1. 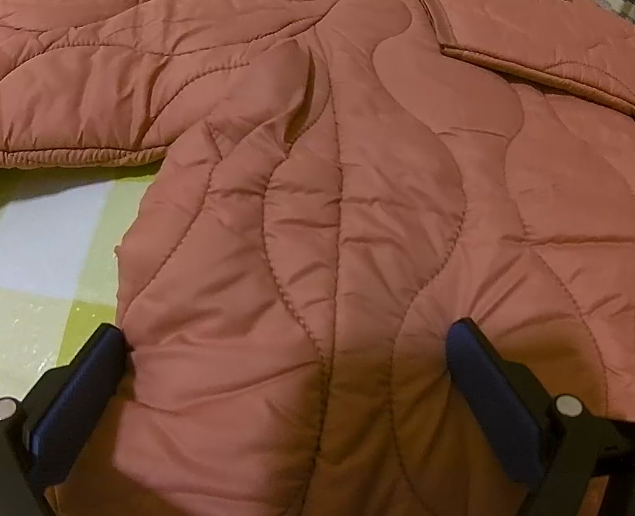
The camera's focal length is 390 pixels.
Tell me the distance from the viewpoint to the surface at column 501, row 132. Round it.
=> around 6 inches
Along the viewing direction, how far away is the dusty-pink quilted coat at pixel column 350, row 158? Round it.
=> around 5 inches
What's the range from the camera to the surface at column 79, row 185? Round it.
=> around 6 inches
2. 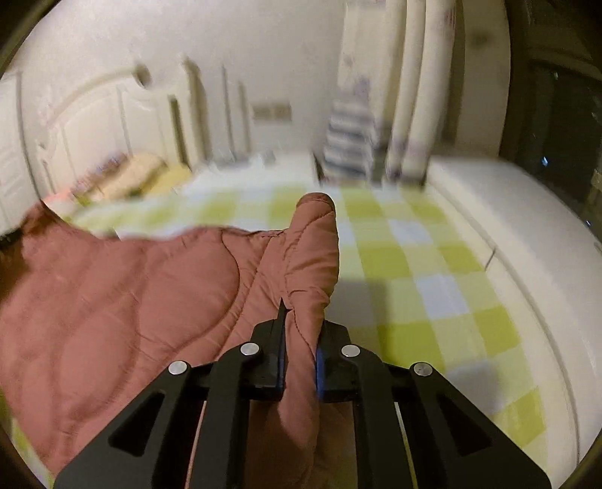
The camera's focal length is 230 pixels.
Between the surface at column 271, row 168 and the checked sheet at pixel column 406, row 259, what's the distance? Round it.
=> around 29 inches
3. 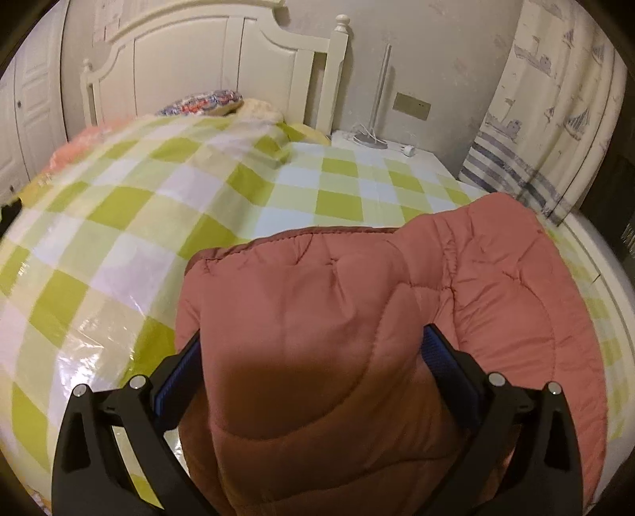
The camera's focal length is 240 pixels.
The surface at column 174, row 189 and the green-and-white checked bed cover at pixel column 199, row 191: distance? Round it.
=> around 1 inch
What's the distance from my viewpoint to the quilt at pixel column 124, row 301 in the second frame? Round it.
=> around 6 inches
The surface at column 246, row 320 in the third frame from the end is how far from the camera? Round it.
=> around 4 inches
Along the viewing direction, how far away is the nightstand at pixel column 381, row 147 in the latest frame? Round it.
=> around 36 inches
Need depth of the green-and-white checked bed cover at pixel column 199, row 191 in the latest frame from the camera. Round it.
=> around 9 inches
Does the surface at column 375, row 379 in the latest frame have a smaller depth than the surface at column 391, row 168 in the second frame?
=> yes
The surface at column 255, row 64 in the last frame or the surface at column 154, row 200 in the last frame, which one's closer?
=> the surface at column 154, row 200 in the last frame
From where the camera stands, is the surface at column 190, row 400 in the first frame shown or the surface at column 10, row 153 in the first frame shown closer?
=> the surface at column 190, row 400 in the first frame shown
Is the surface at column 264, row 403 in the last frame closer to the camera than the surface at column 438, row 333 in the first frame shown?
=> yes
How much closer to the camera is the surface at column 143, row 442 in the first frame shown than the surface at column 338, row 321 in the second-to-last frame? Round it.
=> 5 inches
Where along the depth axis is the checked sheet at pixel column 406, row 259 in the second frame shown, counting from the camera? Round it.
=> around 10 inches
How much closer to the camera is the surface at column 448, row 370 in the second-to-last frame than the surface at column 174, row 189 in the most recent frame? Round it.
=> 2 inches
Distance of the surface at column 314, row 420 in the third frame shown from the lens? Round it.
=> around 3 inches
